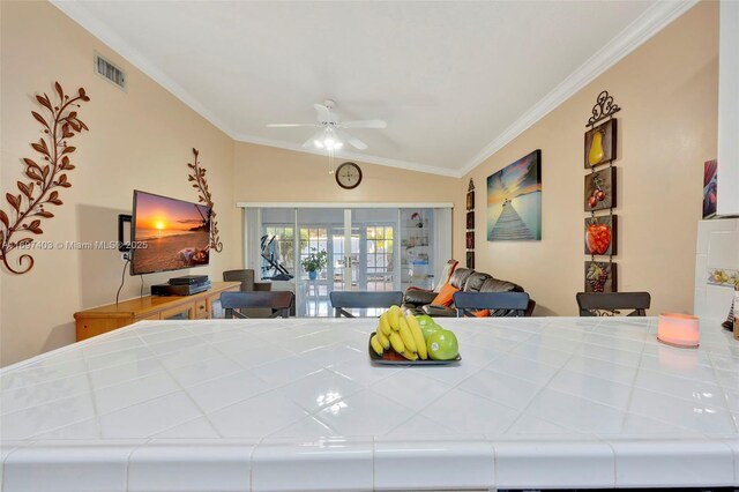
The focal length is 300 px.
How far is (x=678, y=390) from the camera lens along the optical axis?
2.23 feet

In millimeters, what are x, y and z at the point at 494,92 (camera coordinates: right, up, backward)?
(1082, 1322, -2604)

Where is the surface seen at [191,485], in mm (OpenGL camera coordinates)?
(-287, -386, -485)

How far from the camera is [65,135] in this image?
2.03m

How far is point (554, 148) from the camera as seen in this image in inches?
100

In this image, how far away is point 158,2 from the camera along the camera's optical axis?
2006 millimetres

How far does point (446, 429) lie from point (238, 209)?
15.7ft

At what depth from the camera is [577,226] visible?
225 cm

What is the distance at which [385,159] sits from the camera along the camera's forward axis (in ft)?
15.9

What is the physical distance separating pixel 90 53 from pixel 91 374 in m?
2.64

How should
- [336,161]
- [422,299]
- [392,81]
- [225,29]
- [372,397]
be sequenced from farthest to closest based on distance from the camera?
1. [336,161]
2. [422,299]
3. [392,81]
4. [225,29]
5. [372,397]

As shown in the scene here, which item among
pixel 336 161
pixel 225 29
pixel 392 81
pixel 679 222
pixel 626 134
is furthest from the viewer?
pixel 336 161

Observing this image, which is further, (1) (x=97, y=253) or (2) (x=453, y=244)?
(2) (x=453, y=244)

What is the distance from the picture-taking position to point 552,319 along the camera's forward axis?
1.32 m

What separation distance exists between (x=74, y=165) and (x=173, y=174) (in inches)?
43.1

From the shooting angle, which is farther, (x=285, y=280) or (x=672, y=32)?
(x=285, y=280)

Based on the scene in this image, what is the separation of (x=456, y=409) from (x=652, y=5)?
7.50 feet

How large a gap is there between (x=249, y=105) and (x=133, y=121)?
49.8 inches

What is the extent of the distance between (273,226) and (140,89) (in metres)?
2.54

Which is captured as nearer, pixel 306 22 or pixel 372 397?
pixel 372 397

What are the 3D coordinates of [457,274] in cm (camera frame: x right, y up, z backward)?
(116, -37, -396)

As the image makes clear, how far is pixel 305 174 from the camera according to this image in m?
4.83

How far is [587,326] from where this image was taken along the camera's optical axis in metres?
1.19
